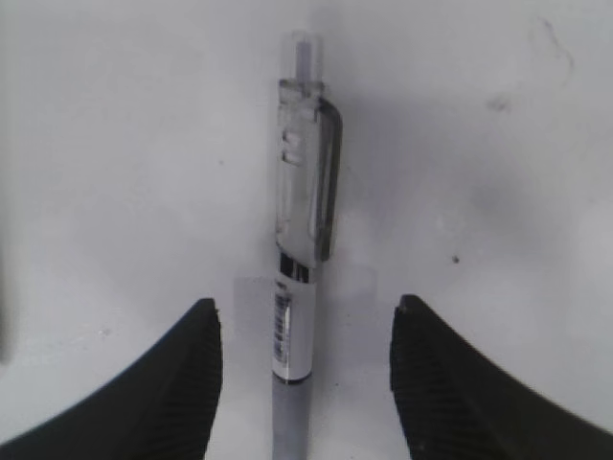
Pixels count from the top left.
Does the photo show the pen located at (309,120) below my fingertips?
No.
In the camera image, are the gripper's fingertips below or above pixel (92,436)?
Above.
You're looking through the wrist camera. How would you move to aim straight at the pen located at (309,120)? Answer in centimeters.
Right: 0.2 centimetres, up: 4.7 centimetres.
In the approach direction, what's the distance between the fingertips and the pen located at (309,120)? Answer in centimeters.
1.1 centimetres.
